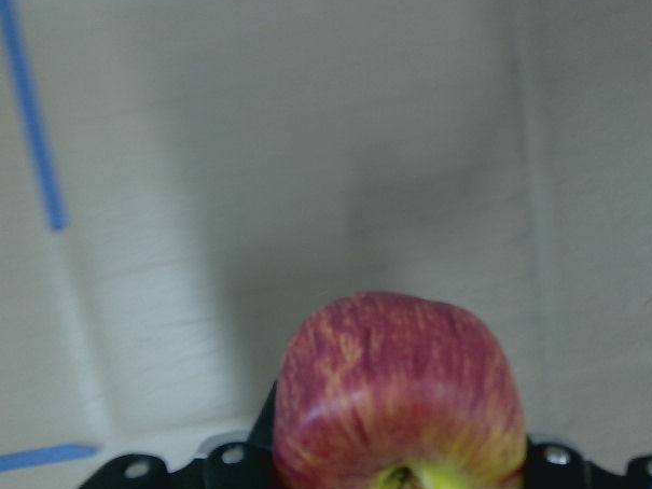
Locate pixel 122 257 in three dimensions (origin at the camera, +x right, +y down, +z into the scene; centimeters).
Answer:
(-11.2, 0.7, 28.0)

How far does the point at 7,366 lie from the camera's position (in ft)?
0.972

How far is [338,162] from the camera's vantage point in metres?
0.264

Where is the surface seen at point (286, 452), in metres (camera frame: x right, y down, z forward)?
(-0.009, 0.046, 0.111)

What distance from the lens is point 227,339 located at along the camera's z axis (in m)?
0.288

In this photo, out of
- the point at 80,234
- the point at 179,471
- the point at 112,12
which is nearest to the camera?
the point at 179,471

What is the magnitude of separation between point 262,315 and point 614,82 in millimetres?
221

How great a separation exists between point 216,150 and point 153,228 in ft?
0.182

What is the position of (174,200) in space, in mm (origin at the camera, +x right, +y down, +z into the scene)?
(-81, -23, 271)

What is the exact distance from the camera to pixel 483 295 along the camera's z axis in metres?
0.276

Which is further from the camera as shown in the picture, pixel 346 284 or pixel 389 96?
pixel 346 284

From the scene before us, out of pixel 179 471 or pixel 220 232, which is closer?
pixel 179 471

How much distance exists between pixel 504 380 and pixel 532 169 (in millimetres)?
174

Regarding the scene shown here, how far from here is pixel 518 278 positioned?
0.273m

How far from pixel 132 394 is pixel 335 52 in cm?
22.4

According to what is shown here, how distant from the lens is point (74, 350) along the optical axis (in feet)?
0.960

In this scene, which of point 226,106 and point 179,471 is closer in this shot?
point 179,471

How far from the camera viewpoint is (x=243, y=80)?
10.09 inches

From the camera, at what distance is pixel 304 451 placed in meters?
0.108

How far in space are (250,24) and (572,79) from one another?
16.3cm

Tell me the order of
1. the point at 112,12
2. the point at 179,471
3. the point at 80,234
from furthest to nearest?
the point at 80,234, the point at 112,12, the point at 179,471

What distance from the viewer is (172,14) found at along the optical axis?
0.250 metres
